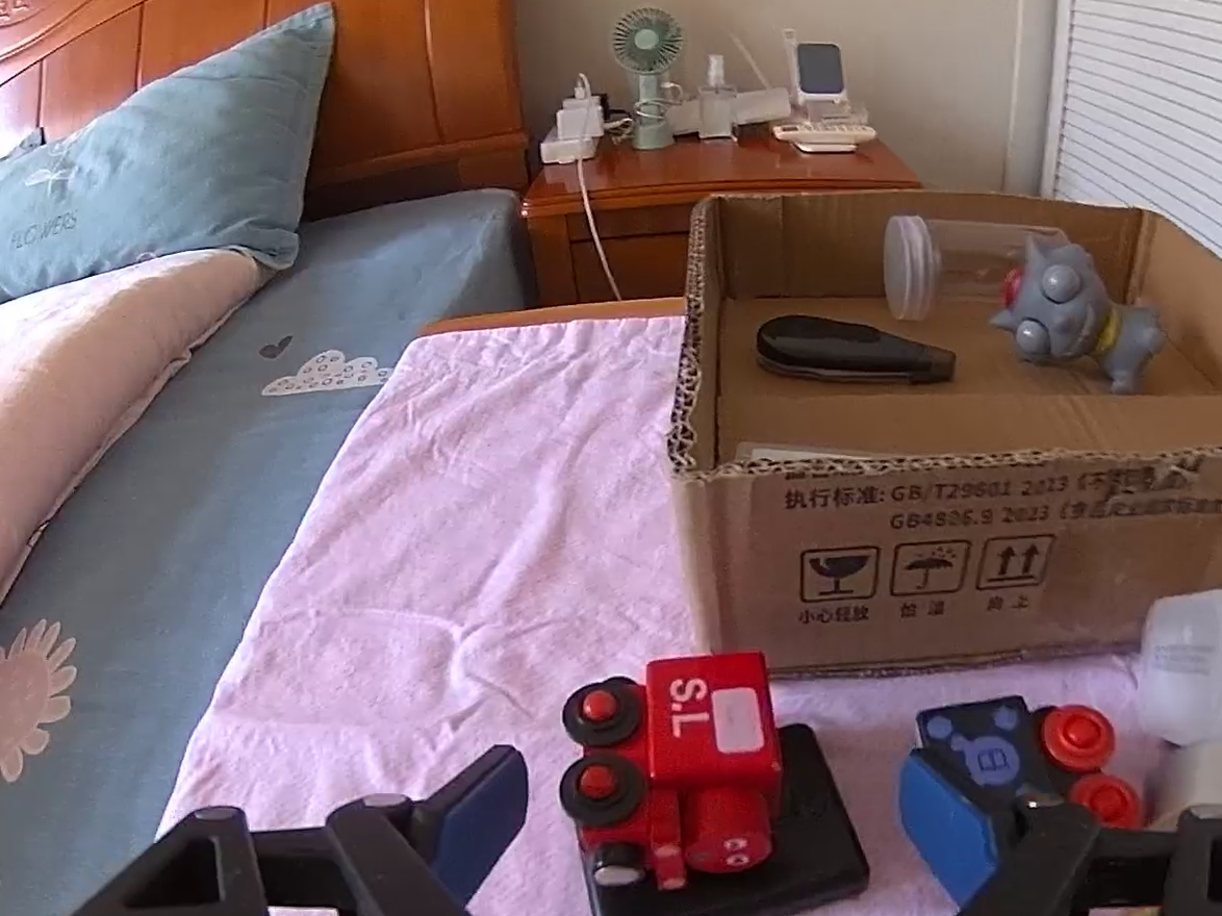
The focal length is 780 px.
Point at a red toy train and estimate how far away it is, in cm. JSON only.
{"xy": [675, 786], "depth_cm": 16.8}
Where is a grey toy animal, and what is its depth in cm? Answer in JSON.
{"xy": [1063, 316], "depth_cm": 29.1}
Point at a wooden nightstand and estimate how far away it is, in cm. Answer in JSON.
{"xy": [646, 194], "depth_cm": 81.0}
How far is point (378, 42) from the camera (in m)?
0.802
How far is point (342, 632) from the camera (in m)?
0.252
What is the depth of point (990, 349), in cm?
34.3
